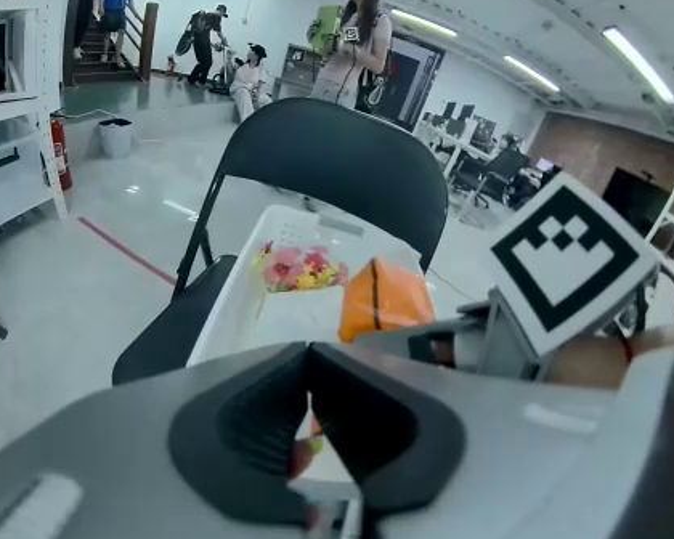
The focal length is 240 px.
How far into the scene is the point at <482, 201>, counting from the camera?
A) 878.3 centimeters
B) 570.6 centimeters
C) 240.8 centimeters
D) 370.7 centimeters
D)
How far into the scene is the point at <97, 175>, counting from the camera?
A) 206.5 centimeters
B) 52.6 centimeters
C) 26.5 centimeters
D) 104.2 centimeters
D)
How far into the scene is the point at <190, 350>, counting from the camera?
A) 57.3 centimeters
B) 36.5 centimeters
B)
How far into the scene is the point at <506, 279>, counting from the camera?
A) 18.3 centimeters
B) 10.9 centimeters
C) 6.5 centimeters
B)
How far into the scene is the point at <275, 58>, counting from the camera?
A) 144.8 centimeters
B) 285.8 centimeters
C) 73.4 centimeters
B)
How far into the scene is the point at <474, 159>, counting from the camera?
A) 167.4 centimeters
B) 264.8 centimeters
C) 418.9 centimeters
B)
